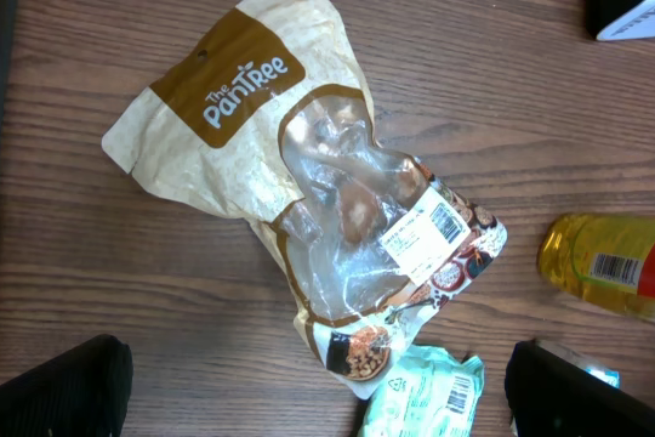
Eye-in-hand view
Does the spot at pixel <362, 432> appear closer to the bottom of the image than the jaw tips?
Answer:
yes
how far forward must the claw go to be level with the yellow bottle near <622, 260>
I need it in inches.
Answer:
4.9 inches
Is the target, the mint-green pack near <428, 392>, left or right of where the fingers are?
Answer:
right
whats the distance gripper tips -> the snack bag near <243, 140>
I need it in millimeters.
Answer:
133 millimeters
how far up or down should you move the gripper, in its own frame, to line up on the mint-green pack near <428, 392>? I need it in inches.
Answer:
down by 5.7 inches
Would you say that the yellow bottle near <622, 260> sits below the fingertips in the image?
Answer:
no
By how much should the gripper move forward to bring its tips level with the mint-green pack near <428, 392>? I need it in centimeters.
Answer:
11.2 centimeters
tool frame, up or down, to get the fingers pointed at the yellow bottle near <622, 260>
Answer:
down
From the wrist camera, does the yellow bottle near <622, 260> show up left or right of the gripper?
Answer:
right
